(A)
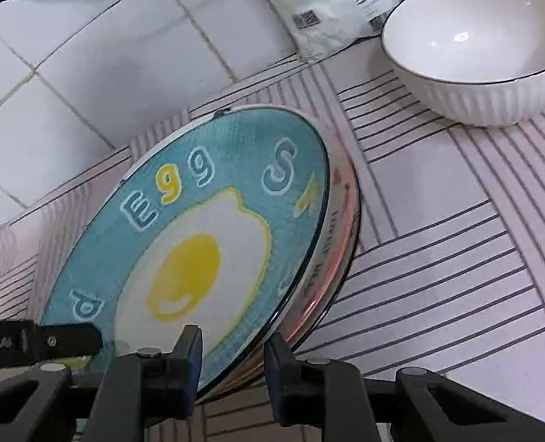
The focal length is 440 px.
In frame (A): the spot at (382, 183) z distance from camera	0.253 metres.
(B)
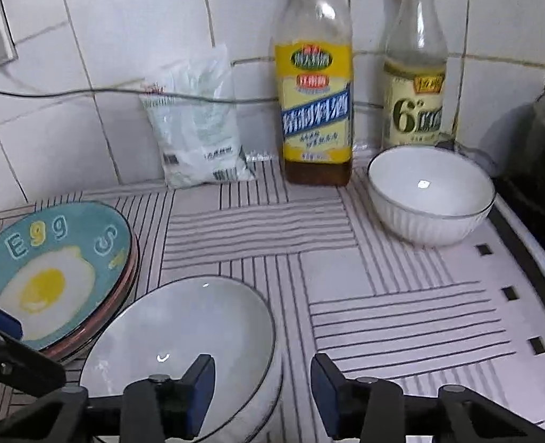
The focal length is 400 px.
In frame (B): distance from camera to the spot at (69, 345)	0.247 metres.
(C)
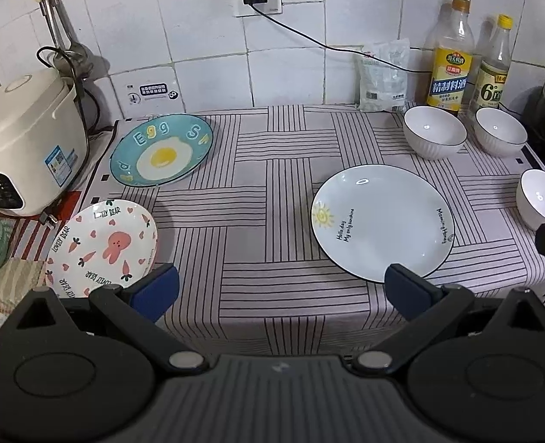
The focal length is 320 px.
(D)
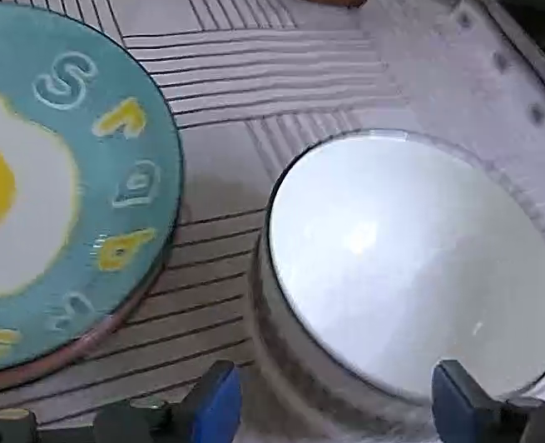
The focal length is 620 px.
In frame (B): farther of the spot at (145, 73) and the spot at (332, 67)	The spot at (145, 73).
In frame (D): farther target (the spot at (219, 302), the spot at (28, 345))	The spot at (219, 302).
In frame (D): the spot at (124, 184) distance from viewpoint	0.277 metres.
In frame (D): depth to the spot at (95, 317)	0.219 metres.
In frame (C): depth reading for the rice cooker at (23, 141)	0.401 metres.
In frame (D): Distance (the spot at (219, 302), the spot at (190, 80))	0.146 metres.
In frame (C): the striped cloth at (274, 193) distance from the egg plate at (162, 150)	0.244 metres.
